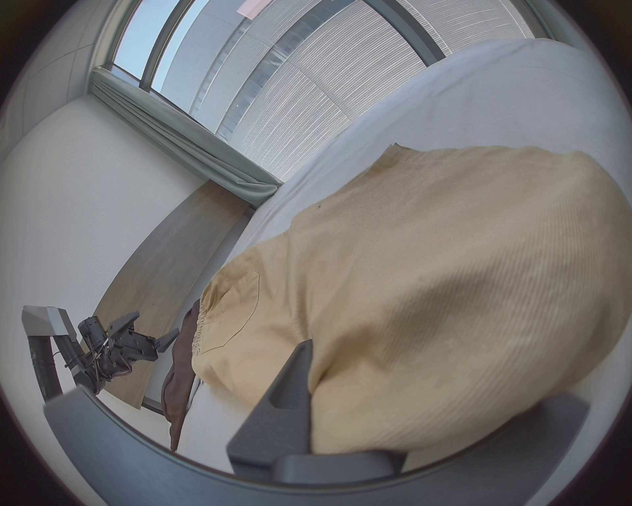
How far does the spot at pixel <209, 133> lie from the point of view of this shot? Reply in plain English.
The spot at pixel <209, 133> sits 865 mm from the camera.

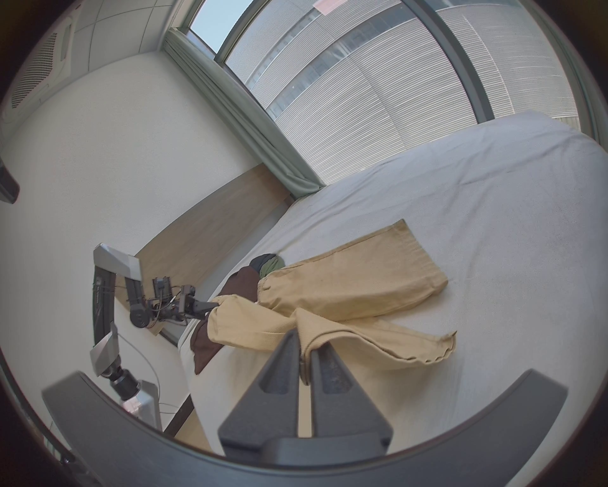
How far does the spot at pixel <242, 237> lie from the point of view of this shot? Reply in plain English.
The spot at pixel <242, 237> sits 1126 mm from the camera.

